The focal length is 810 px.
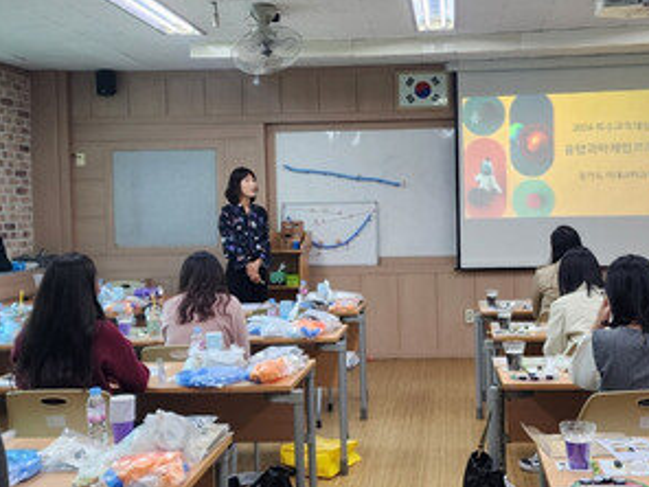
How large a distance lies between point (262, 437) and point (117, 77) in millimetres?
5546

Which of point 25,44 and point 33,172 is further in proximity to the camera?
point 33,172

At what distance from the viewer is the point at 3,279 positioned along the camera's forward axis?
7.09 m

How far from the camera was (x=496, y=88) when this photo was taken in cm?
751

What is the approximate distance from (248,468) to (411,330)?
3.43 m

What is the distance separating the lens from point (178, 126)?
322 inches

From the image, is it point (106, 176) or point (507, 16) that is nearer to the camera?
point (507, 16)

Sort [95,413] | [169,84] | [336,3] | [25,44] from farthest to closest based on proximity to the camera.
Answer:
[169,84], [25,44], [336,3], [95,413]

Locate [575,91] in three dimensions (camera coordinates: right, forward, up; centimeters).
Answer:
(235, 739, 142)

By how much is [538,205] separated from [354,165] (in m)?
1.83

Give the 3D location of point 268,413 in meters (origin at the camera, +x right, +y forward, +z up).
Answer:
(-0.24, 3.56, -0.74)

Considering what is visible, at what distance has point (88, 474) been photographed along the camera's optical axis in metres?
2.25

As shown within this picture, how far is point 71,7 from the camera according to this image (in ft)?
18.6

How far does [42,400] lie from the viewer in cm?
294

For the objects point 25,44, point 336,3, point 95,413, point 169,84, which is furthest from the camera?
point 169,84

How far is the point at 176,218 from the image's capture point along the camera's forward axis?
827 cm

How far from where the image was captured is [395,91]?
779 cm

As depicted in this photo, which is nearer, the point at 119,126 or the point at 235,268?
the point at 235,268

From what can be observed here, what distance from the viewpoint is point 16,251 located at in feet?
26.2

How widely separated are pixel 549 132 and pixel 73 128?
4.68 m

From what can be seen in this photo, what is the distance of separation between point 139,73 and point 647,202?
5100mm

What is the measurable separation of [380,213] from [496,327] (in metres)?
3.34

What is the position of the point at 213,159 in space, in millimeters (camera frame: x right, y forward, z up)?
(-1088, 8170, 840)
